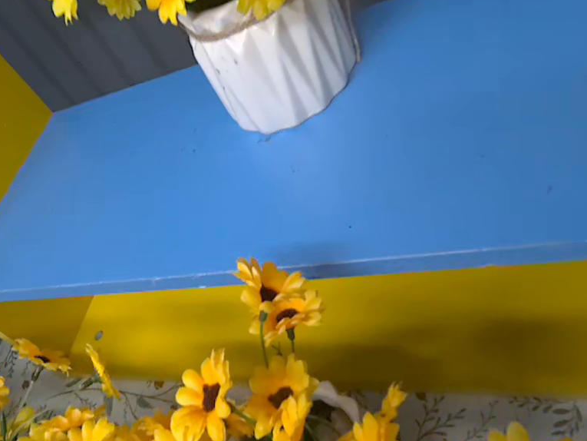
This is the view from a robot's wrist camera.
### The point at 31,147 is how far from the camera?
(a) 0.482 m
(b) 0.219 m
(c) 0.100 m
a

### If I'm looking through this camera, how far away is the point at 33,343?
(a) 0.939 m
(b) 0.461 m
b

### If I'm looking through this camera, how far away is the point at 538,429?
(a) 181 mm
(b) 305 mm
b

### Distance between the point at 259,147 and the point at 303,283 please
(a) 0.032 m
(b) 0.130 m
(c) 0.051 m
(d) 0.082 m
b

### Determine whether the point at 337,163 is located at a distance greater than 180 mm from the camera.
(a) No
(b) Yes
b

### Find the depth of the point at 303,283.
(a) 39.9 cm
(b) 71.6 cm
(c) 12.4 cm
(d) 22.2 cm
d

